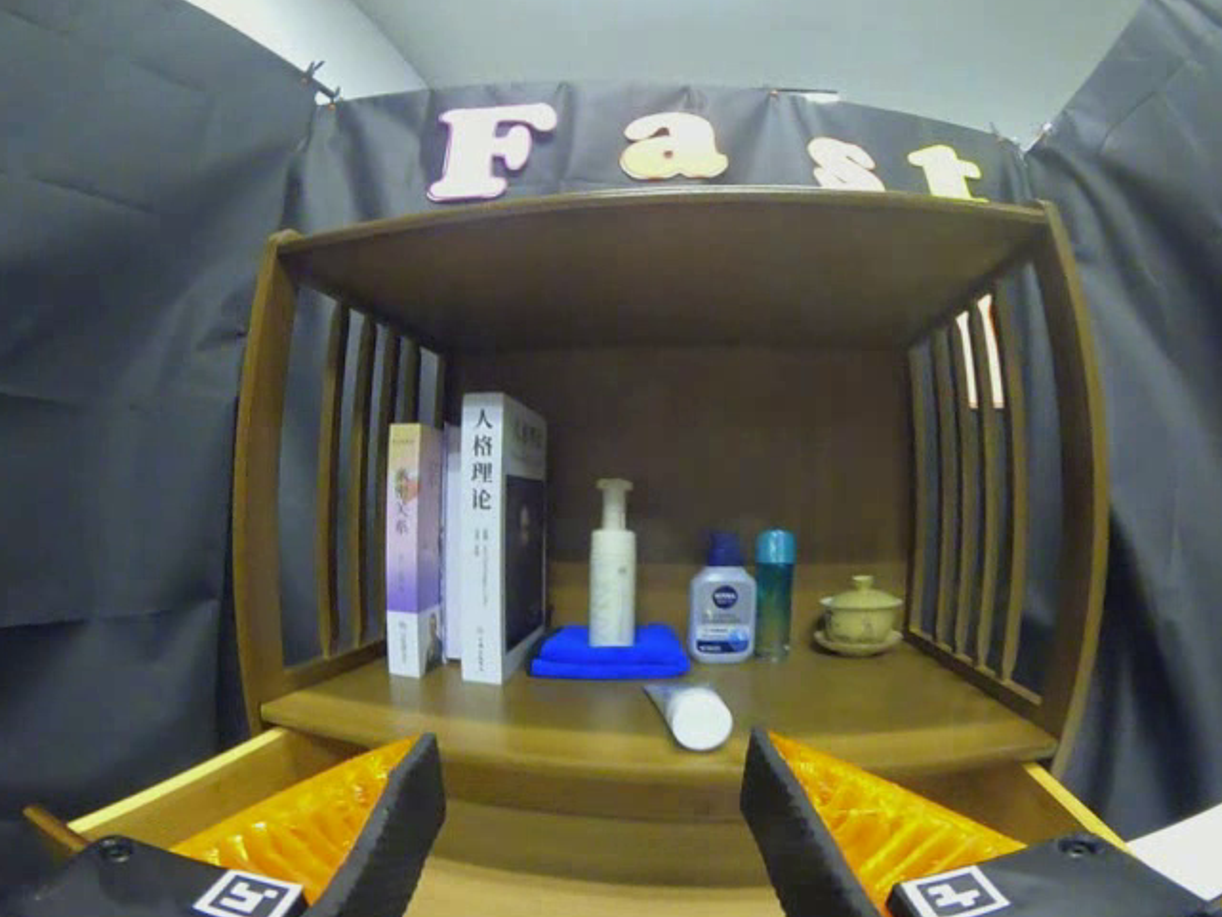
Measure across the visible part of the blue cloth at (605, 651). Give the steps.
Physical size ≈ 12.2 cm
Edge pixels: (540, 651), (683, 651)
Size in the image = 683 - 540 = 143 px
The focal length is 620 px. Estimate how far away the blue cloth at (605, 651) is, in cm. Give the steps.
Depth = focal length * physical size / size in the image = 620 * 12.2 / 143 = 52.9 cm
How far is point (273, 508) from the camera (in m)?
0.40
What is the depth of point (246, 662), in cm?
36.9
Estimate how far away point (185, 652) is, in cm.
74.0
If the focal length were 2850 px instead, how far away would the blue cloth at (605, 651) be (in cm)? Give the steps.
Depth = focal length * physical size / size in the image = 2850 * 12.2 / 143 = 243.1 cm
